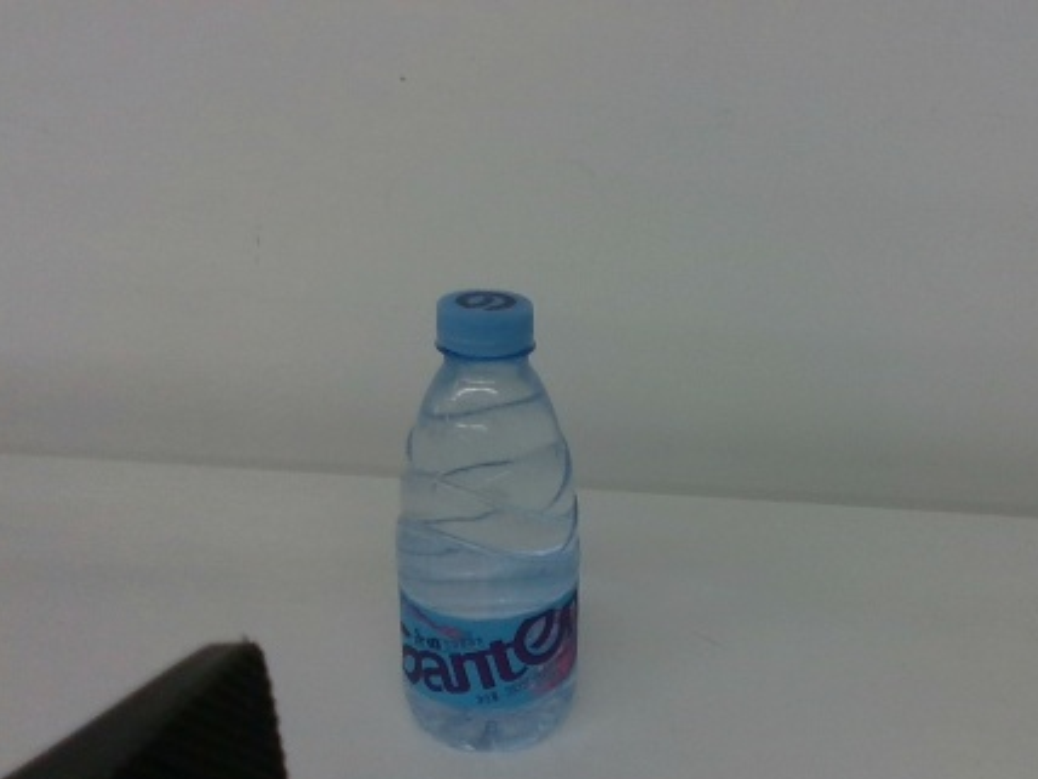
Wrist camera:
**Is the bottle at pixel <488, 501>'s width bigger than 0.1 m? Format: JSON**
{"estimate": false}

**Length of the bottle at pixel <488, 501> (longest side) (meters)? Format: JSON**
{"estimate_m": 0.165}

